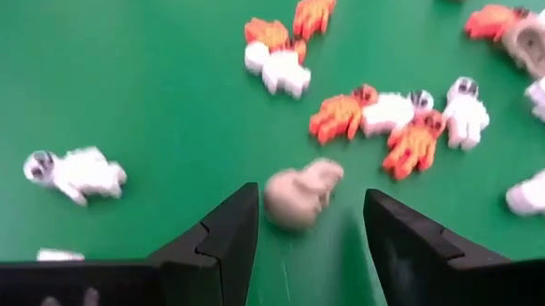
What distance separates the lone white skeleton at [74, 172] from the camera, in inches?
About 4.7 in.
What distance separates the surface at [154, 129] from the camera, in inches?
About 5.7 in.
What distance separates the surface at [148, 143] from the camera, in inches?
About 5.6 in.
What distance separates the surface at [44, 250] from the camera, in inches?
About 4.5 in.
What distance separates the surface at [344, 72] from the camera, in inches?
About 6.3 in.
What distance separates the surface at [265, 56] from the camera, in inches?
About 6.0 in.
